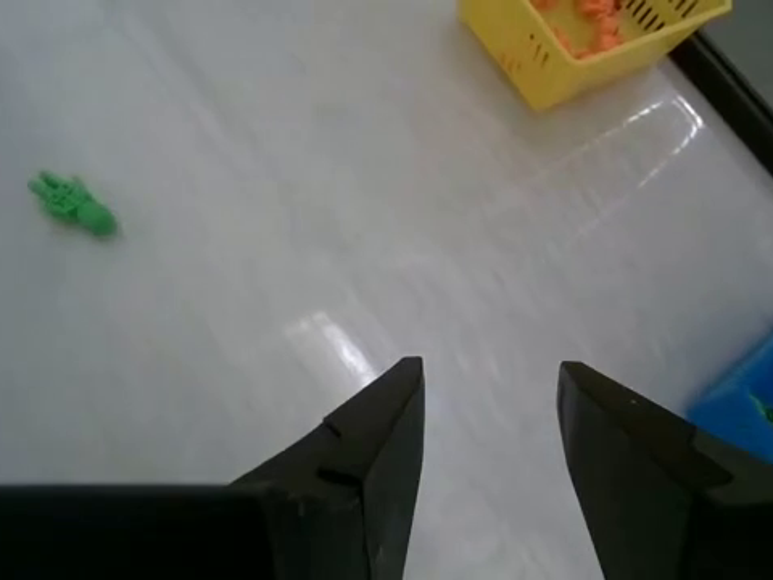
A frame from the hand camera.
The estimated length of the green trinket is 37 millimeters.
The actual distance between the yellow basket seen at (593,39) and the green trinket seen at (73,205) is close to 329 millimeters.
From where the picture was taken, the yellow basket is about 362 millimeters away.
In reality, the green trinket is 19 millimeters wide.
